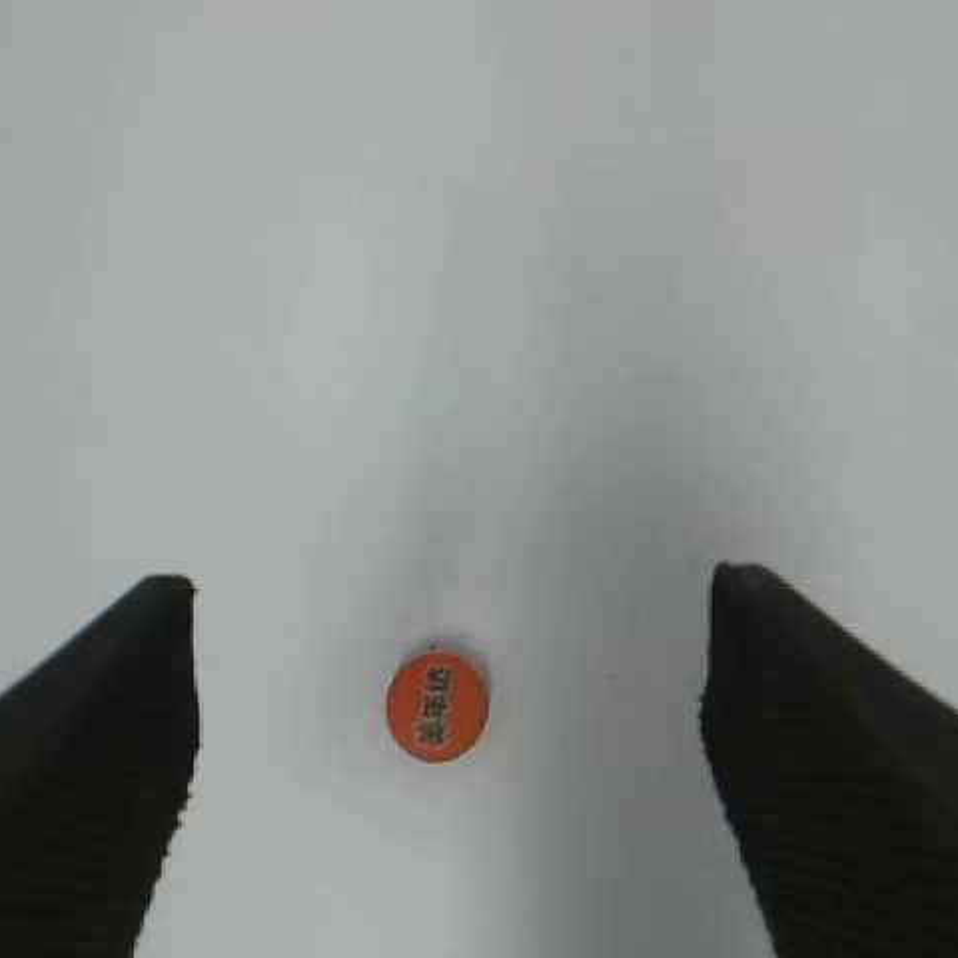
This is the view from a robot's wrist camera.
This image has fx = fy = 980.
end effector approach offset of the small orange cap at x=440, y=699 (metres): 0.115
